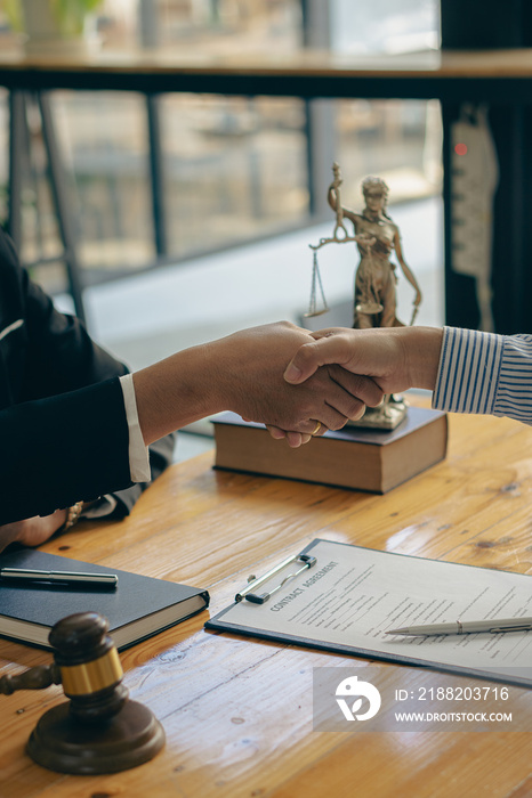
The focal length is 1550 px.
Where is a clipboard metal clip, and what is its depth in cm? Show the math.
Pixel: (269, 573)
Edge pixels: (235, 601), (312, 556)
Span in the image = √((312 − 235)² + (601 − 556)²) = 89 px
True span ≈ 7.6 cm
Depth = focal length × true span / span in the image = 1550 × 7.6 / 89 = 132.4 cm
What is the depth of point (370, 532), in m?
1.445
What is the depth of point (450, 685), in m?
1.170
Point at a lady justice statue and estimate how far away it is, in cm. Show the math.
Pixel: (371, 275)
Edge pixels: (335, 163), (392, 428)
Span in the image = √((392 − 335)² + (428 − 163)²) = 271 px
True span ≈ 27.5 cm
Depth = focal length × true span / span in the image = 1550 × 27.5 / 271 = 157.3 cm
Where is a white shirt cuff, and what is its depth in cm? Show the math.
Pixel: (135, 434)
Edge pixels: (126, 374), (142, 481)
Span in the image = √((142 − 126)² + (481 − 374)²) = 108 px
True span ≈ 9.4 cm
Depth = focal length × true span / span in the image = 1550 × 9.4 / 108 = 134.9 cm
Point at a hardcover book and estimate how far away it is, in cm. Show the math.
Pixel: (337, 453)
Edge pixels: (216, 453), (444, 450)
Span in the image = √((444 − 216)² + (453 − 450)²) = 228 px
True span ≈ 23.4 cm
Depth = focal length × true span / span in the image = 1550 × 23.4 / 228 = 159.1 cm
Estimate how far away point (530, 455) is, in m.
1.641
